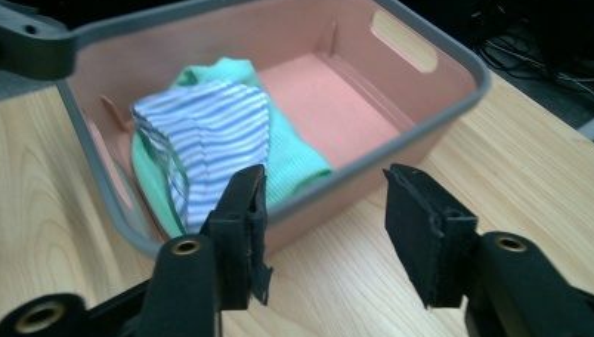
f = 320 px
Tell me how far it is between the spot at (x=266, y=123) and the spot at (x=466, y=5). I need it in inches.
Around 53.5 inches.
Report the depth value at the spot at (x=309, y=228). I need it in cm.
Around 24.1 centimeters.
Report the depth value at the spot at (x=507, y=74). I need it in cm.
Around 147.5 centimeters.
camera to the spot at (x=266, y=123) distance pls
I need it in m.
Around 0.263 meters.
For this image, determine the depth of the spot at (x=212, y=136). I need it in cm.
Around 25.6 centimeters.
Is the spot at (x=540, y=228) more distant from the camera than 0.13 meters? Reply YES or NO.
YES.
